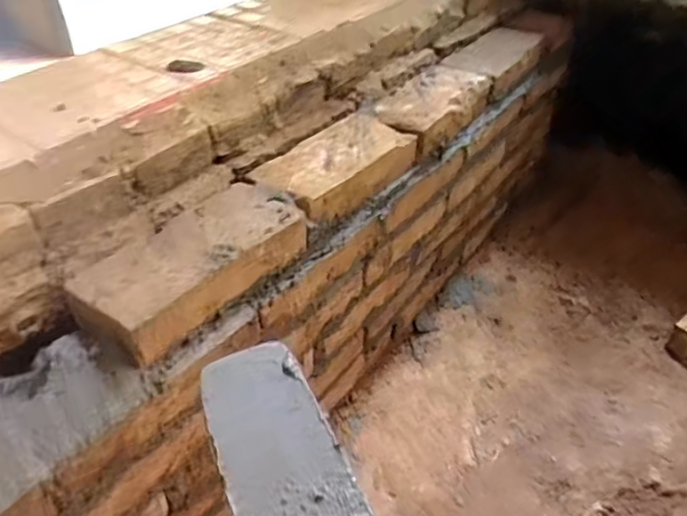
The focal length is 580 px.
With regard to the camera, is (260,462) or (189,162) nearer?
(260,462)

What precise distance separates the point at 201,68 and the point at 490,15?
0.709 m

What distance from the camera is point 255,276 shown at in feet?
2.022

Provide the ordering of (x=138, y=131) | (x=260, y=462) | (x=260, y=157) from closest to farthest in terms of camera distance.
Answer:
(x=260, y=462) < (x=138, y=131) < (x=260, y=157)

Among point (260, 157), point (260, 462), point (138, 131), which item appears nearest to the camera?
point (260, 462)

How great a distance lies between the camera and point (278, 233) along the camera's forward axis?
624 mm

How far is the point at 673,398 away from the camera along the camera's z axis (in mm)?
970

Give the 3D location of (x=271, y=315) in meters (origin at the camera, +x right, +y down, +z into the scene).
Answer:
(-0.081, 0.065, 0.650)

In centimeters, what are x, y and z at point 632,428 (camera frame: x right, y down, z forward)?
(45.9, 27.1, 91.8)

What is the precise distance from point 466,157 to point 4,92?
27.04 inches

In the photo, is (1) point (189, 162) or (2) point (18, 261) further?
(1) point (189, 162)

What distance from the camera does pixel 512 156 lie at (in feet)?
4.083

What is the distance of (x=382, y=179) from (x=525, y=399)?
0.473 m

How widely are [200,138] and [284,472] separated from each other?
445 mm

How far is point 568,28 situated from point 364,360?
79.3 cm

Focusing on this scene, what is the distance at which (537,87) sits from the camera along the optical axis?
117.3 cm

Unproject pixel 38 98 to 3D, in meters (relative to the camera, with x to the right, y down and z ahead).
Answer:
(-0.348, -0.183, 0.661)

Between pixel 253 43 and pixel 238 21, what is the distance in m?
0.105

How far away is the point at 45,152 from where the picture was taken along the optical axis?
1.878 feet

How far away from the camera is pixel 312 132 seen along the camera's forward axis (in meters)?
0.816

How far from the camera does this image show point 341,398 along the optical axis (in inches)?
36.87

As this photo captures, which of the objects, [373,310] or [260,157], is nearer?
[260,157]

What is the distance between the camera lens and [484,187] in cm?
115.6
